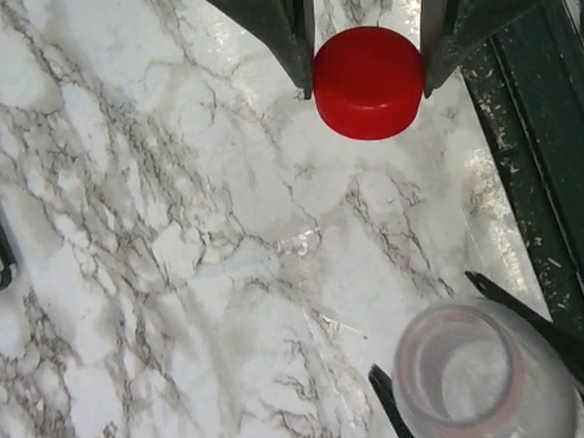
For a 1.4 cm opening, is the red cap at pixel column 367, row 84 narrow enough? no
